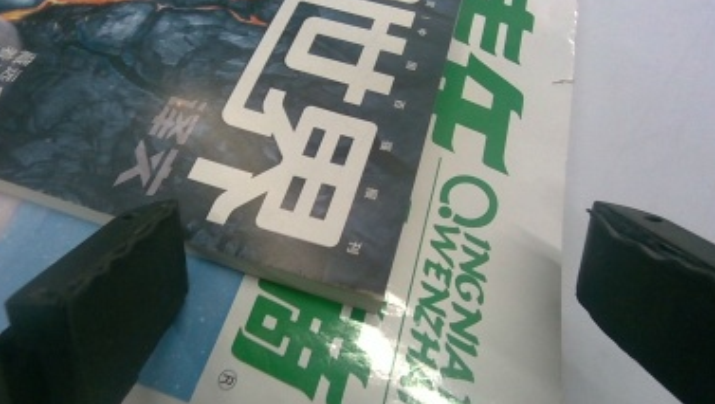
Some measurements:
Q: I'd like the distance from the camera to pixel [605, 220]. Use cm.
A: ~7.7 centimetres.
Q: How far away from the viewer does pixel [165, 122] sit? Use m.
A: ~0.094 metres.
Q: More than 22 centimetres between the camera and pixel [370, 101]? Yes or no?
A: No.
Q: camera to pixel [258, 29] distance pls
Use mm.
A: ~109 millimetres.
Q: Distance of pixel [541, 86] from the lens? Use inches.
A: ~5.0 inches.
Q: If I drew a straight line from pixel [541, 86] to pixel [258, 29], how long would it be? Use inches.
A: ~3.4 inches.
